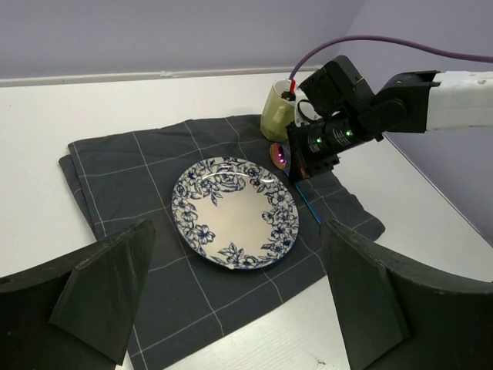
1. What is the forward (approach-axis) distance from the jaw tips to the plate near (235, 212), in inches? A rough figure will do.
about 8 in
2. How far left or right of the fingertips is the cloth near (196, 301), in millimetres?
64 mm left
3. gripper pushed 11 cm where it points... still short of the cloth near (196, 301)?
no
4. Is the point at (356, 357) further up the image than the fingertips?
no
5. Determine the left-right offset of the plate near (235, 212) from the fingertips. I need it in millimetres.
16 mm left
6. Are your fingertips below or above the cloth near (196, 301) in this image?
above
